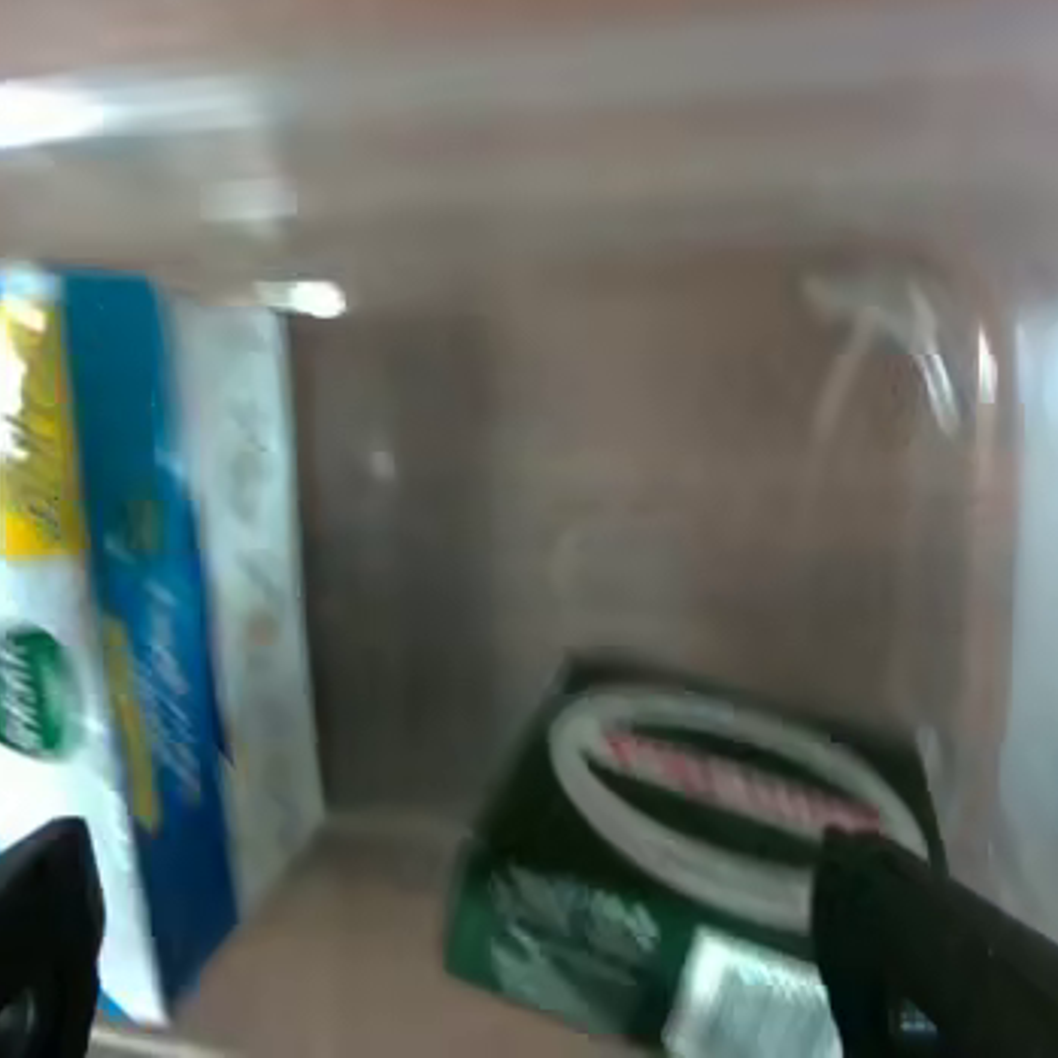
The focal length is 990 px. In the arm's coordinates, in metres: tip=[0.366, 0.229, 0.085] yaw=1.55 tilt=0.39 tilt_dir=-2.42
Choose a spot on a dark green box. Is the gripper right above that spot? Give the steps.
Dark green box: at (719, 859)
Spot straight below the gripper: (622, 623)
Offset right in the picture ≈ 0.021 m
Offset up in the picture ≈ -0.017 m
Picture right, in the arm's axes = (cos(yaw), sin(yaw)) = (cos(1.55), sin(1.55)) = (0.021, 1.000)
Picture up, in the arm's axes = (-sin(yaw), cos(yaw)) = (-1.000, 0.021)
Move = offset right · picture right + offset up · picture up = 0.021 · (0.021, 1.000) + (-0.017) · (-1.000, 0.021) = (0.017, 0.021) m
Goal = tip + move = (0.366, 0.229) + (0.017, 0.021) = (0.383, 0.250) m
Distance to move = √(0.017² + 0.021²) = 0.027 m
Lined up (within 0.02 m)? 0.027 ≥ 0.02, so no
